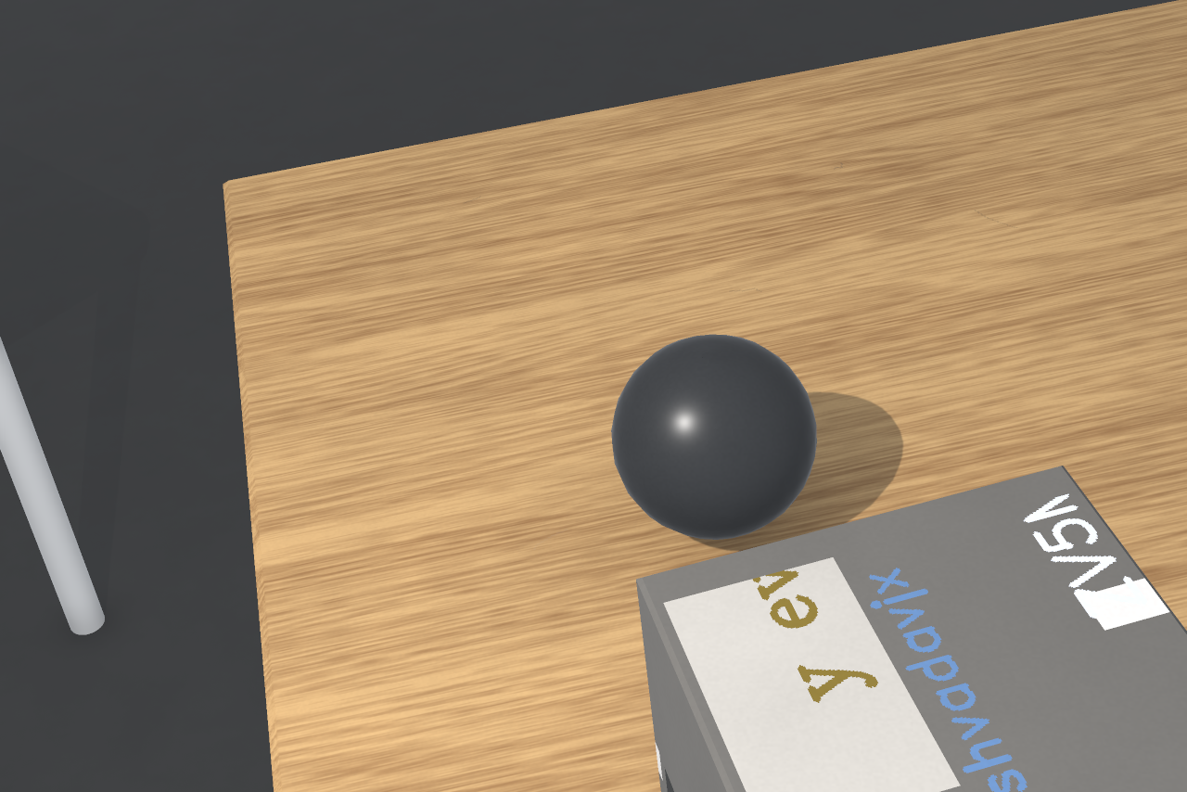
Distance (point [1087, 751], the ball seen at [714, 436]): 13 centimetres
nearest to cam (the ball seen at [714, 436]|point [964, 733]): Point [964, 733]
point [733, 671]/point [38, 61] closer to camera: Point [733, 671]
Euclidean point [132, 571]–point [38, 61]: 97 centimetres
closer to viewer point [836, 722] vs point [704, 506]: Point [836, 722]
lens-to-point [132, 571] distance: 154 centimetres
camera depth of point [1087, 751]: 25 centimetres
